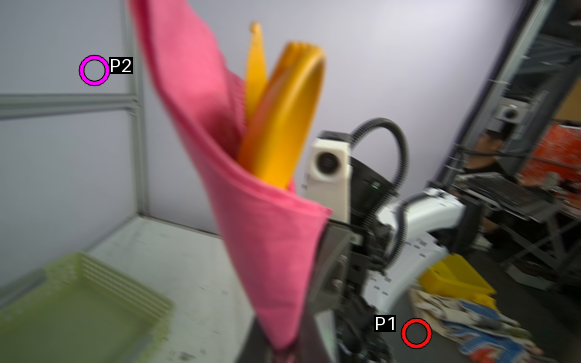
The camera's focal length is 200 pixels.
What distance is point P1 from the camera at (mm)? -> 584 mm
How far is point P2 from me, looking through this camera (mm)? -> 517 mm
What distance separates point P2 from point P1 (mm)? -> 1091 mm
